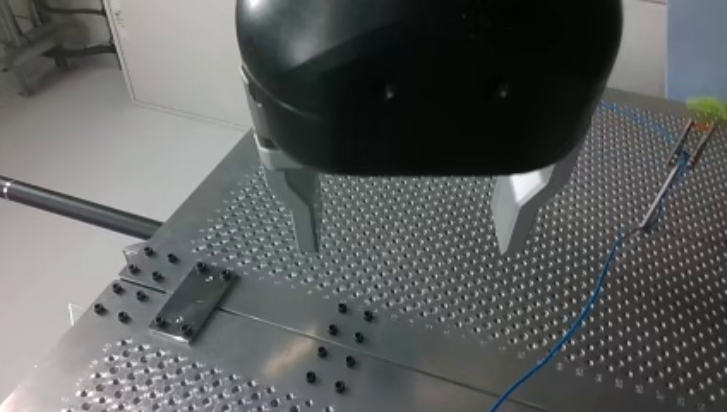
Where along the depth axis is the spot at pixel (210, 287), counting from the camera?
582 mm.
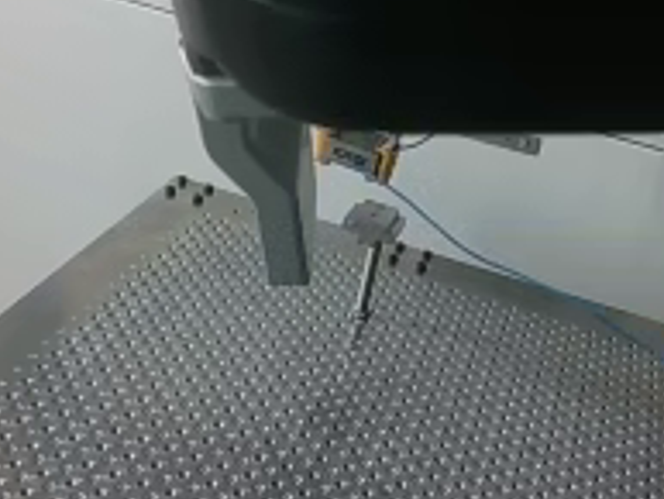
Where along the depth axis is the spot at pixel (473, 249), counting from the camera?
1574 mm.
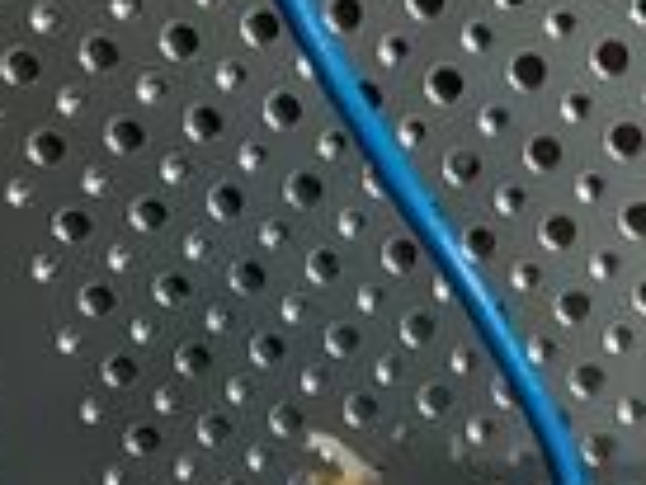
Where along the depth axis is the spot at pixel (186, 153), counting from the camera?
355 mm.
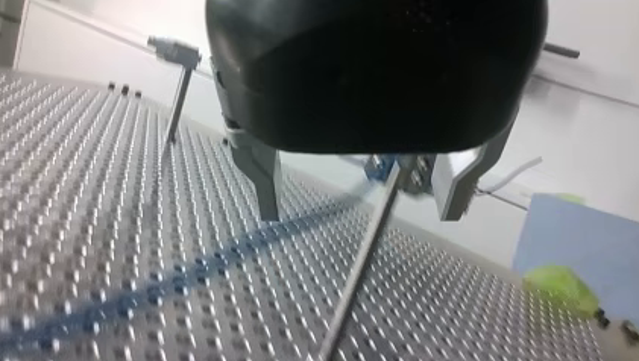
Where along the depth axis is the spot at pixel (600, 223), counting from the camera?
876 mm.
